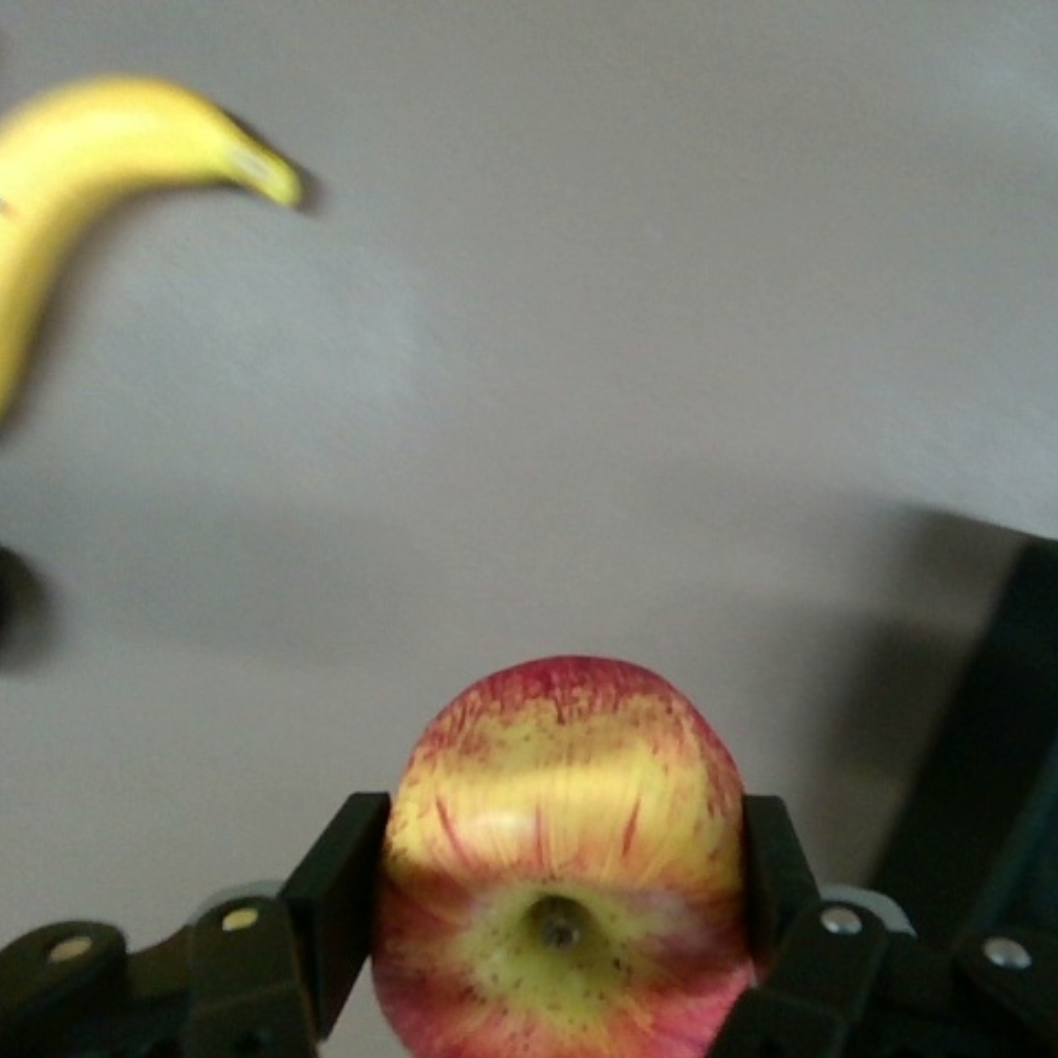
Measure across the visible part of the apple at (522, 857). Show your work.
Physical span ~ 5.9 cm
Edge pixels: (382, 857), (741, 857)
Apparent span = 741 - 382 = 359 px
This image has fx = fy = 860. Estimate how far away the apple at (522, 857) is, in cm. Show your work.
Distance = focal length * physical span / apparent span = 860 * 5.9 / 359 = 14.1 cm
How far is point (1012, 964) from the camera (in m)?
0.10
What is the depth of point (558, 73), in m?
0.36
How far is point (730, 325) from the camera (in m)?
0.38
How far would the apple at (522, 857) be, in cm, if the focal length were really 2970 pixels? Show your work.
Distance = focal length * physical span / apparent span = 2970 * 5.9 / 359 = 48.8 cm
